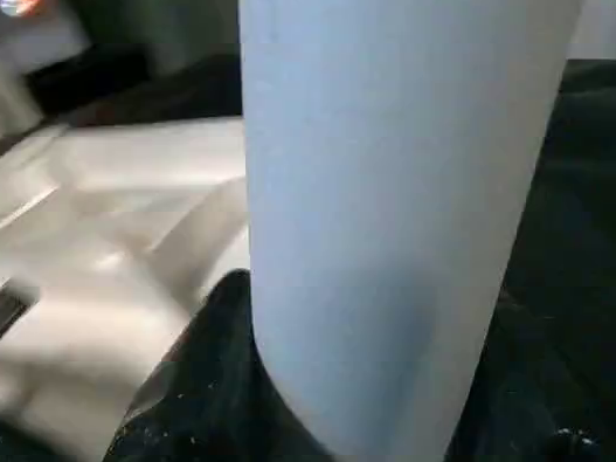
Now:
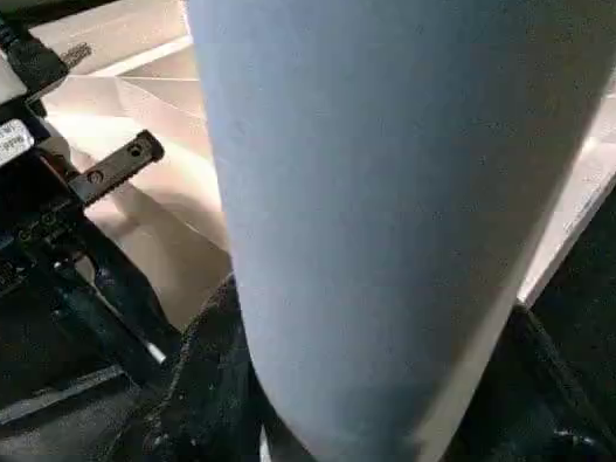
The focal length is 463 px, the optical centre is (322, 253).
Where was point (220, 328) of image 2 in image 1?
on the gripper
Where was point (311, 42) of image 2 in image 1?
out of view
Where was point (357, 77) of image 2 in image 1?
out of view
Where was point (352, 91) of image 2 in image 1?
out of view
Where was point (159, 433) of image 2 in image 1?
on the gripper
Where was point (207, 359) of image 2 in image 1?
on the gripper
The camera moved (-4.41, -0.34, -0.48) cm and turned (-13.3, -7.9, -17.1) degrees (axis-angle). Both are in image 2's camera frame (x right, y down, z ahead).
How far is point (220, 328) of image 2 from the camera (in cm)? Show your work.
In image 1: it moves with the camera, so can't triangulate
Depth by eye ≈ 7.4 cm
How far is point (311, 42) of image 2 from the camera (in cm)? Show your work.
In image 1: out of view, so can't triangulate
Depth by eye ≈ 4.0 cm
